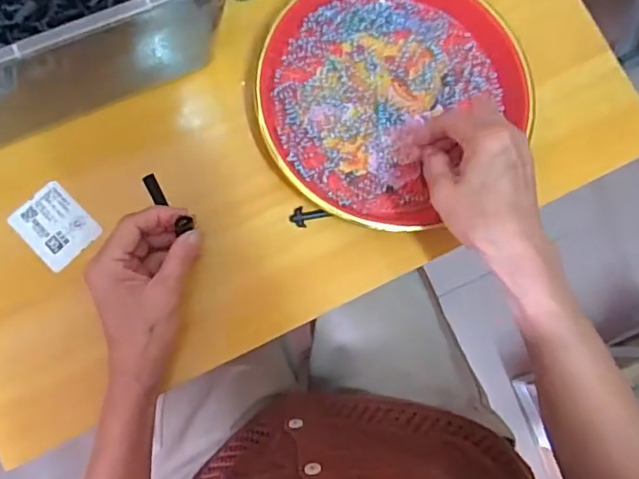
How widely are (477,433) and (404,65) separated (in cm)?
31.1

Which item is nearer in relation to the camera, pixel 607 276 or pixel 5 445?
pixel 5 445

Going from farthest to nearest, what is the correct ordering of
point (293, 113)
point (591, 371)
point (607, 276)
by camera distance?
point (607, 276) > point (293, 113) > point (591, 371)

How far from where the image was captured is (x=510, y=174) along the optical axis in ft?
1.20

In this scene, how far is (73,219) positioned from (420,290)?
299mm

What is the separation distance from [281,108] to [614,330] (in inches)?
33.56

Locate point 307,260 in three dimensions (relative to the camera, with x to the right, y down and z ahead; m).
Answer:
(-0.010, 0.017, 0.445)

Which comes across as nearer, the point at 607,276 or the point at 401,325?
the point at 401,325

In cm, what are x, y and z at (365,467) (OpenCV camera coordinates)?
(2.9, 15.1, 37.0)

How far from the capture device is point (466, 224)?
37.3 centimetres

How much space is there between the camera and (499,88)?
1.591ft

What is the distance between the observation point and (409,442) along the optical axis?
42.3 centimetres

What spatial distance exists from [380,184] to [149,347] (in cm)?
22.3

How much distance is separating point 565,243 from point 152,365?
0.89 meters

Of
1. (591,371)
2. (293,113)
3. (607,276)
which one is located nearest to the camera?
(591,371)

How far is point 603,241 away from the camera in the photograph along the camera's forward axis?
41.66 inches

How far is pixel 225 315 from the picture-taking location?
1.445 feet

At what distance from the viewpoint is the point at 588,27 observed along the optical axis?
0.52 metres

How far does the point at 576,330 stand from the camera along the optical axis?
14.29 inches

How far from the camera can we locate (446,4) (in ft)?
1.59

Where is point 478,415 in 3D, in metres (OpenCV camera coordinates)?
(0.141, 0.159, 0.516)

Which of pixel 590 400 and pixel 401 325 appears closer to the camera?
pixel 590 400

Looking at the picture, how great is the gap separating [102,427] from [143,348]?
2.35 inches
